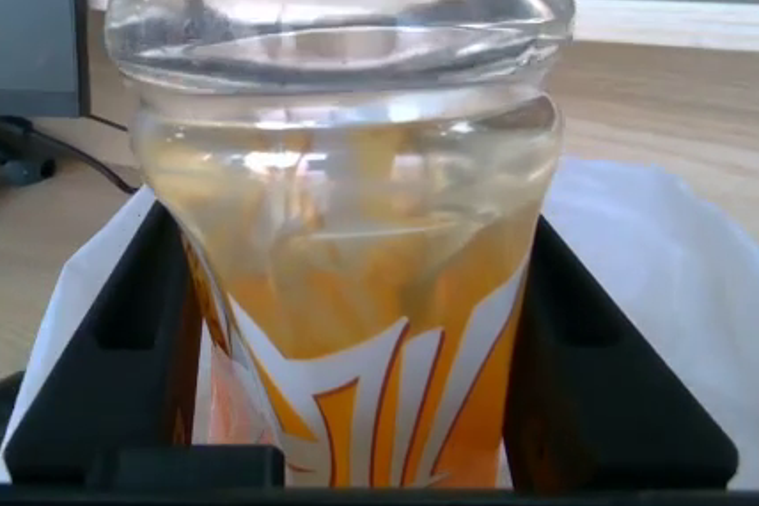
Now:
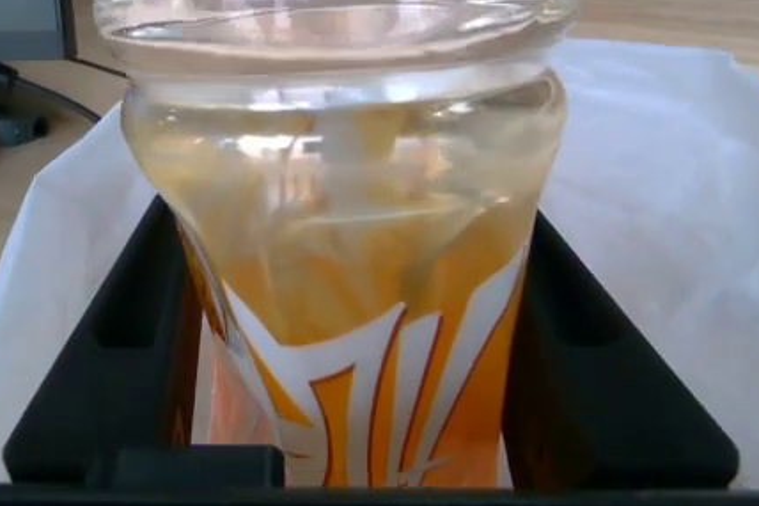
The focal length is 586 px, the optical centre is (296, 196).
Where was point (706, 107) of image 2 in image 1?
[661, 219]
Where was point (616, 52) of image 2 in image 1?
[584, 164]
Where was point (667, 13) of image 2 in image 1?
[641, 96]
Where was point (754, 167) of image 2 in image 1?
[701, 274]
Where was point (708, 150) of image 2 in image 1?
[662, 255]
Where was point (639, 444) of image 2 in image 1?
on the gripper
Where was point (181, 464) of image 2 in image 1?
on the gripper
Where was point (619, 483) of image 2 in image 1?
on the gripper
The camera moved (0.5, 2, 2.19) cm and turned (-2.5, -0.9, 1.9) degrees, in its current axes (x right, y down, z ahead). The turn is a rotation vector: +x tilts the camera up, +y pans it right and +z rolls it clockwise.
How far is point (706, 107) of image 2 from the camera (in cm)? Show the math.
Match in image 1: (661, 219)
Lens distortion: small
Without the rotation = (661, 219) rotated by (2.5, 0.9, -1.9) degrees = (674, 181)
Parallax in y = 181 - 107 = 74 px
Pixels from centre = 181 - 196 = -15 px
Depth = (focal length × move down - pixels from centre × move ahead) / parallax = (586 × 2 - (-15) × 2.19) / 74 = (1172 - (-32.85)) / 74 = 1204.85 / 74 = 16.3 cm
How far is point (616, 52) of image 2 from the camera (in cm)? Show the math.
Match in image 1: (584, 164)
Lens distortion: small
Without the rotation = (584, 164) rotated by (2.5, 0.9, -1.9) degrees = (595, 128)
Parallax in y = 128 - 52 = 76 px
Pixels from centre = 128 - 196 = -68 px
Depth = (focal length × move down - pixels from centre × move ahead) / parallax = (586 × 2 - (-68) × 2.19) / 76 = (1172 - (-148.92)) / 76 = 1320.92 / 76 = 17.4 cm
